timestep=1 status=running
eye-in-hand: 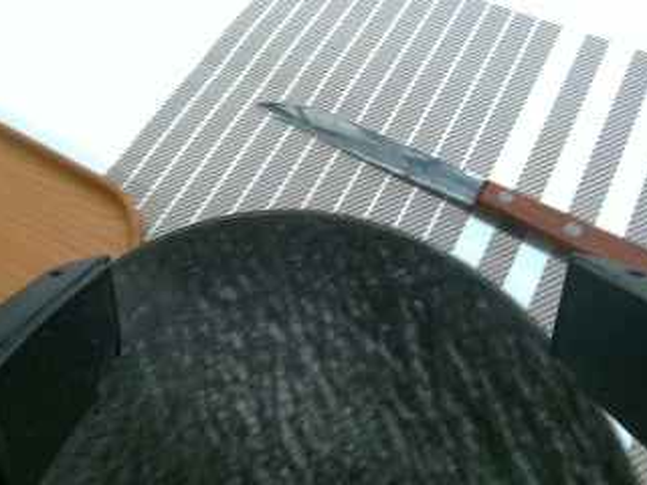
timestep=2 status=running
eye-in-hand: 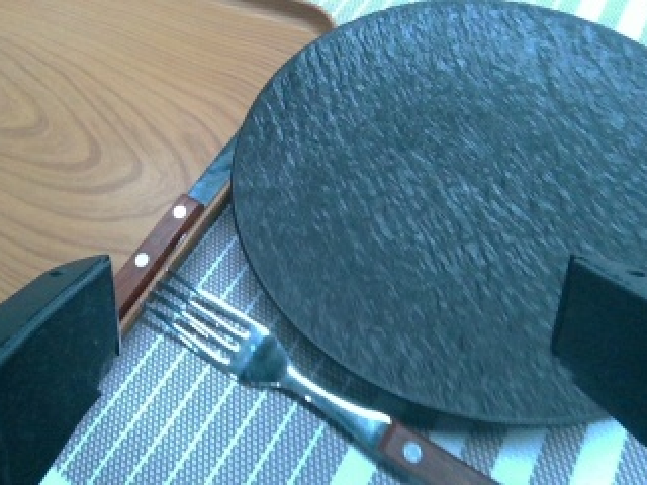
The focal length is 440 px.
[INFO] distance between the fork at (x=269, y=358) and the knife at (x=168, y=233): 72 millimetres
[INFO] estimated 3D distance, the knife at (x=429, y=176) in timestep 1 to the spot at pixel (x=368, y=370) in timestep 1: 88 millimetres
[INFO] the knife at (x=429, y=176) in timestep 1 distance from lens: 192 millimetres
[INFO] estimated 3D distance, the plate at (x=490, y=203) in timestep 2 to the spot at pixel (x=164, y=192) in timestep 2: 151 millimetres
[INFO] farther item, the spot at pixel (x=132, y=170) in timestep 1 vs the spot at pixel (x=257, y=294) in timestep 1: the spot at pixel (x=132, y=170) in timestep 1
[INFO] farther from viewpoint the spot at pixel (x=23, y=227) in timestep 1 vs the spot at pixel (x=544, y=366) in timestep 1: the spot at pixel (x=23, y=227) in timestep 1
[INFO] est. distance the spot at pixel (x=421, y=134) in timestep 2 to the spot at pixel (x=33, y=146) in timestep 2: 207 millimetres
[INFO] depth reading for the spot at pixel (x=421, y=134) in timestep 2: 211 millimetres
